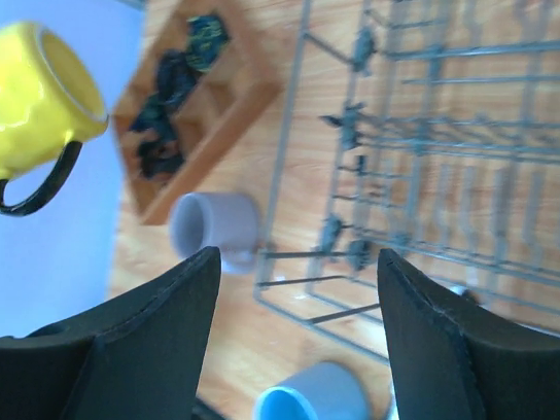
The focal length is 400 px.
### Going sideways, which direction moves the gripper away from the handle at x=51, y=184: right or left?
Right

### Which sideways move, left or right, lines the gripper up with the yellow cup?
Left

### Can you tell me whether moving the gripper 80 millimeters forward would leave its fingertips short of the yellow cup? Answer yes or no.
Yes

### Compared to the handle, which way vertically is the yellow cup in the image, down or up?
Up

